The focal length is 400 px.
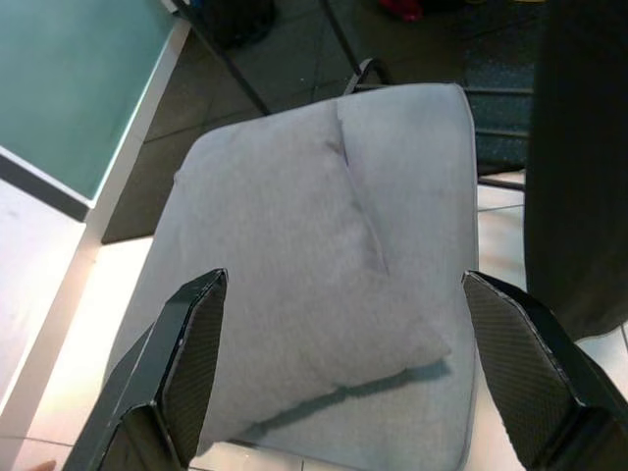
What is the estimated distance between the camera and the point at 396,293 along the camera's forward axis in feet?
1.177

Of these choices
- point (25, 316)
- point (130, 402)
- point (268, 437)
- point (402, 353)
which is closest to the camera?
point (130, 402)

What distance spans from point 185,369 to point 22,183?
1545mm

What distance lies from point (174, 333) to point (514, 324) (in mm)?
72

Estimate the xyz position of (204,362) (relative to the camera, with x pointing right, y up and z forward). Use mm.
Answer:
(-24, -29, 88)

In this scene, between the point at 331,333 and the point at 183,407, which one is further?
the point at 331,333

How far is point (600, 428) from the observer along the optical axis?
0.214 feet

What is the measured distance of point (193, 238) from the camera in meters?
0.488

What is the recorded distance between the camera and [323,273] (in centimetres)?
37.5

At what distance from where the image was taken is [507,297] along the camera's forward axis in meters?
0.091

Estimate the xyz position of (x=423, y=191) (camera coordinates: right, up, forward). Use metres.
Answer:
(0.128, 0.049, 0.467)

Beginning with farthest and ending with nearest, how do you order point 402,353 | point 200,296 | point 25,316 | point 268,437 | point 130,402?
1. point 25,316
2. point 268,437
3. point 402,353
4. point 200,296
5. point 130,402

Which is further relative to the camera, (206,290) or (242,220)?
(242,220)

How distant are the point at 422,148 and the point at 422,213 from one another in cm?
11.0

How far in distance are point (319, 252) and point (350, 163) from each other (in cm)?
16.3

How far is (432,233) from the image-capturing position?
1.420 feet

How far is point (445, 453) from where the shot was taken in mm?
359

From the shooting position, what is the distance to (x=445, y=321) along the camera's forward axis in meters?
0.394

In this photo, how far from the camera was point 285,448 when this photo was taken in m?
0.431

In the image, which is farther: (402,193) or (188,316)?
(402,193)

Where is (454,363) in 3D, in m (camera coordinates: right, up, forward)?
(0.136, -0.126, 0.383)

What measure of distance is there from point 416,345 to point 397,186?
208 mm

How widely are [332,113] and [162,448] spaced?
0.556 meters
